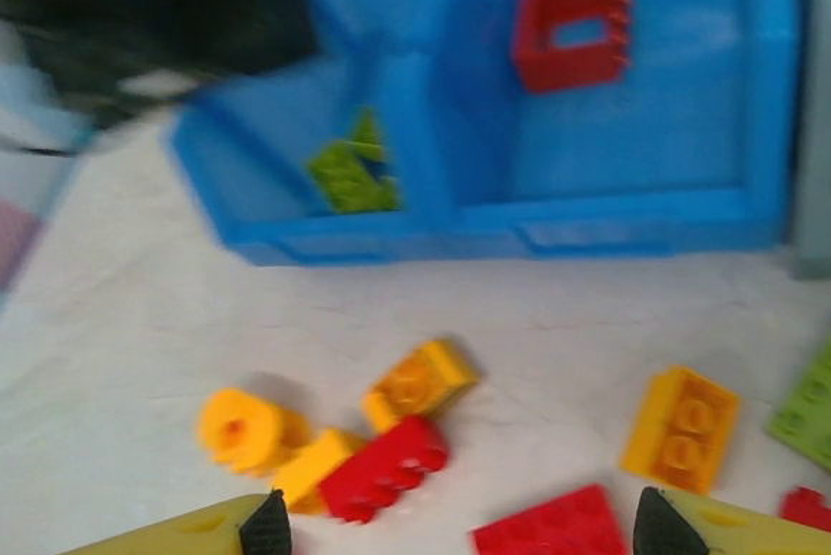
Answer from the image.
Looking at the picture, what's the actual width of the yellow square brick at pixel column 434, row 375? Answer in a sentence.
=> The physical width of the yellow square brick at pixel column 434, row 375 comes out to 0.034 m.
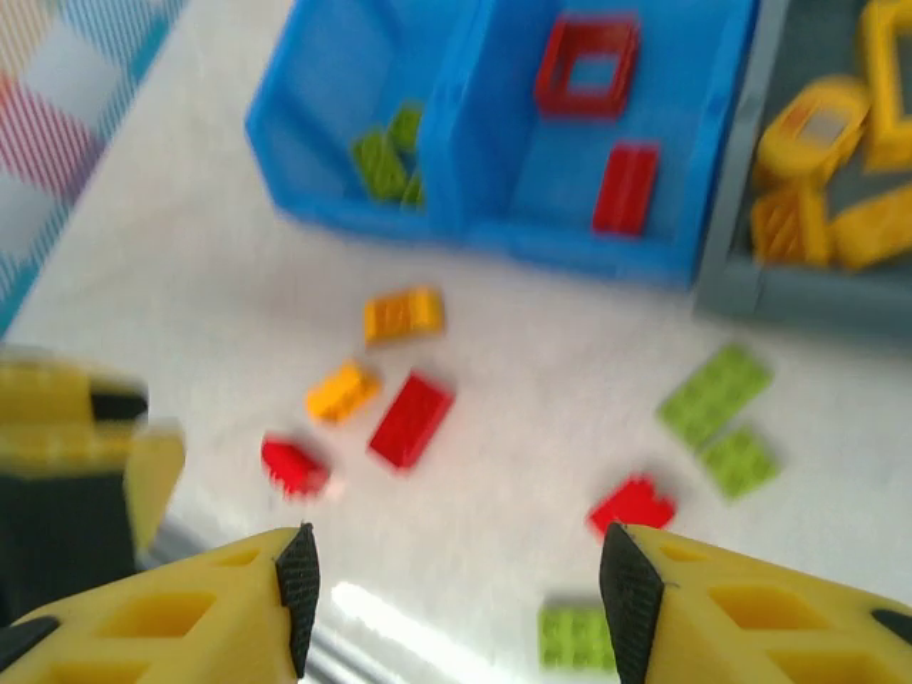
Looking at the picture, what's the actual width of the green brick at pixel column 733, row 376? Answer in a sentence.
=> The physical width of the green brick at pixel column 733, row 376 comes out to 0.032 m.
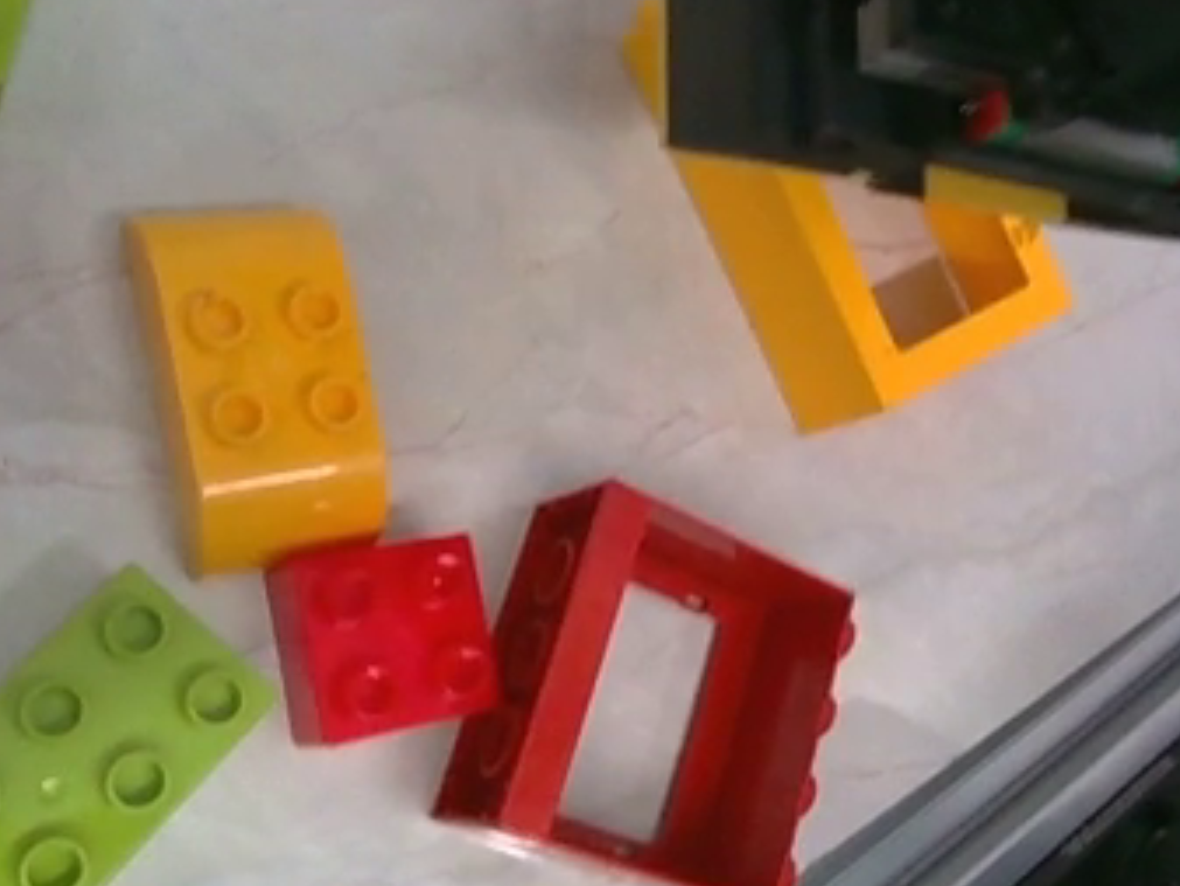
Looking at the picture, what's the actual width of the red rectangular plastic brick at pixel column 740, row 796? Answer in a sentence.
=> The physical width of the red rectangular plastic brick at pixel column 740, row 796 comes out to 0.065 m.
